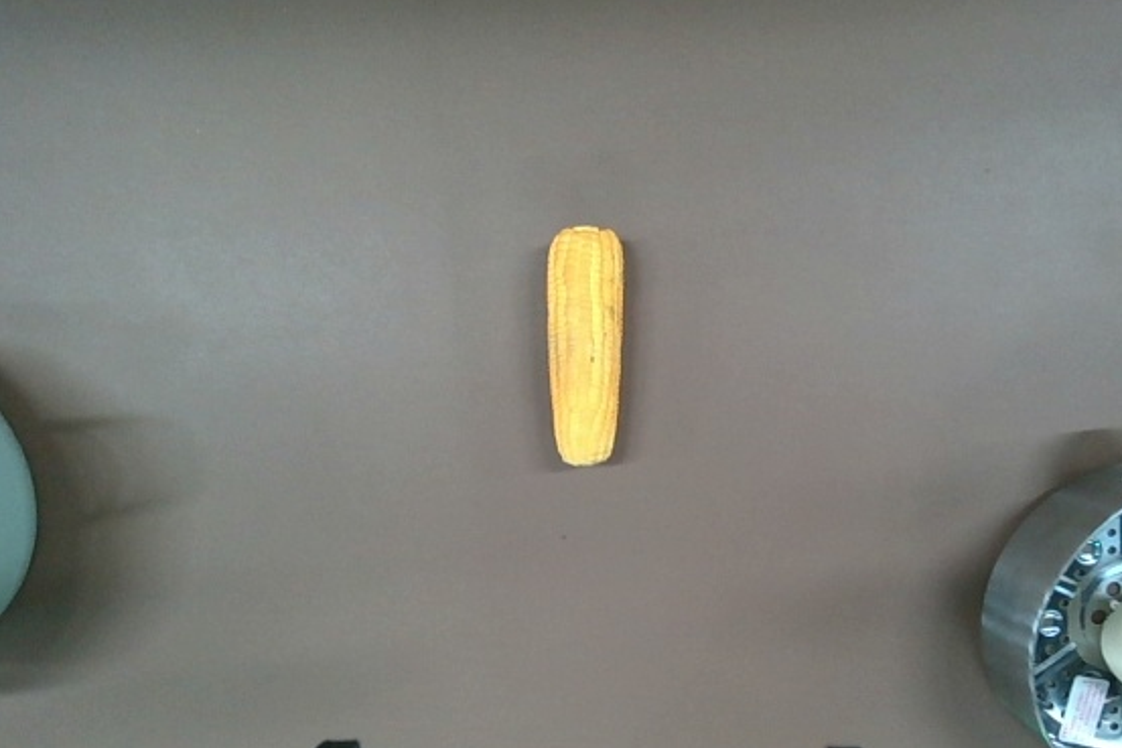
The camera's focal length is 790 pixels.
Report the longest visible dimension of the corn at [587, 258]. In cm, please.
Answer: 15.2
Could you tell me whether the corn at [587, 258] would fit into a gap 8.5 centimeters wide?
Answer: yes
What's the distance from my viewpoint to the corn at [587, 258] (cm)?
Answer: 49.3
